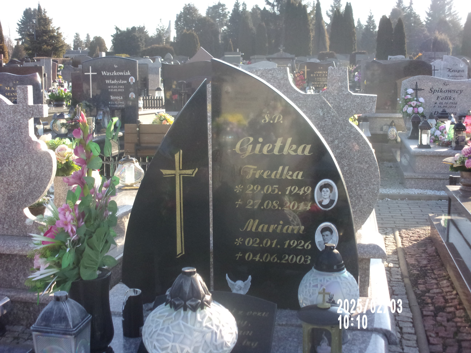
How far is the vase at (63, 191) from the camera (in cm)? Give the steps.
Edge pixels: (60, 176), (60, 206)
True span ≈ 20.1 cm
Apparent span = 206 - 176 = 30 px
Focal length ≈ 720 px
Distance = focal length · true span / apparent span = 720 · 20.1 / 30 = 482.4 cm
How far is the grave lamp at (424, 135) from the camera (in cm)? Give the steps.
Edge pixels: (425, 118), (424, 148)
True span ≈ 33.5 cm
Apparent span = √((425 - 424)² + (148 - 118)²) = 30 px
Distance = focal length · true span / apparent span = 720 · 33.5 / 30 = 804.0 cm
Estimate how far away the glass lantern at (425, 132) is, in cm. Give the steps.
Edge pixels: (425, 118), (424, 148)
True span ≈ 33.3 cm
Apparent span = √((425 - 424)² + (148 - 118)²) = 30 px
Distance = focal length · true span / apparent span = 720 · 33.3 / 30 = 799.2 cm
